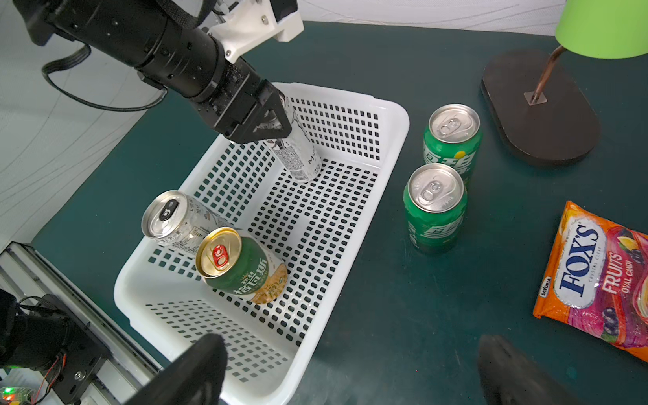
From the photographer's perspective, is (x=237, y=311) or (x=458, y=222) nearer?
(x=458, y=222)

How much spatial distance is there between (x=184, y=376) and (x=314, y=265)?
1.029 feet

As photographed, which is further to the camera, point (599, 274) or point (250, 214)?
point (250, 214)

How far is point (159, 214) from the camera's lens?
0.307 metres

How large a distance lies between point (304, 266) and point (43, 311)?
400 mm

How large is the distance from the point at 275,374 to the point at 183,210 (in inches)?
7.52

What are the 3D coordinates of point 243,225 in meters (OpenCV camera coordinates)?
(-0.130, 0.035, 0.449)

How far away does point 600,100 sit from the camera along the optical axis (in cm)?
37.7

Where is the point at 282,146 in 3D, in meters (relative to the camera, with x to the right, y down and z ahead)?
(-0.054, -0.072, 0.371)

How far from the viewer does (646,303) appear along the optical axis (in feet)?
0.779

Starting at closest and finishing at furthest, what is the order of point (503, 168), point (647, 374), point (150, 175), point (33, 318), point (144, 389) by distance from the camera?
point (144, 389), point (647, 374), point (503, 168), point (33, 318), point (150, 175)

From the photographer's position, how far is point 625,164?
0.326 meters

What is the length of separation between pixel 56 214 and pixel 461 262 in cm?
81.1

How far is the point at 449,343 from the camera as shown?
29.9 centimetres

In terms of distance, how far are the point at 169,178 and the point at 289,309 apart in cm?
38.1

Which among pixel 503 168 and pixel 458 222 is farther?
pixel 503 168

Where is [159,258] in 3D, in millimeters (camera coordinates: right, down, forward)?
(-216, 69, 369)

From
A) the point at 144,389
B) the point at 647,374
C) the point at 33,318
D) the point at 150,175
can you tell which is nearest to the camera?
the point at 144,389

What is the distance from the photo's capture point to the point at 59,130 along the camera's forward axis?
60.3 centimetres

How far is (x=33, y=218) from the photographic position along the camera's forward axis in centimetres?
60.1

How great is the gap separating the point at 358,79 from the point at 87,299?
62.4cm

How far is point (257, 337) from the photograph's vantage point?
34.3 cm

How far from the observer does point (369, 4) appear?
602mm
